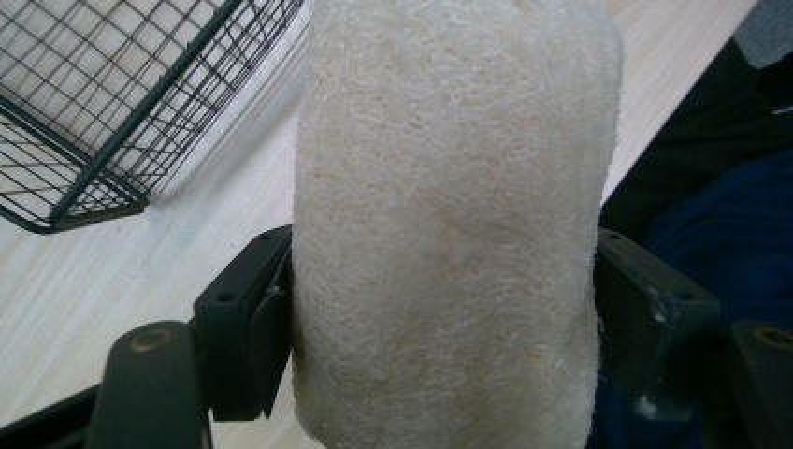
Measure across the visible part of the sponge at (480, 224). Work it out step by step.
Physical span ~ 5.2 cm
Edges: (293, 218), (596, 229)
Span in pixels = sqrt((596 - 293)**2 + (229 - 218)**2) = 303 px
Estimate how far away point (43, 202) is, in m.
0.20
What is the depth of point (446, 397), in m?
0.07
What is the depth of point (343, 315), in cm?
6.8
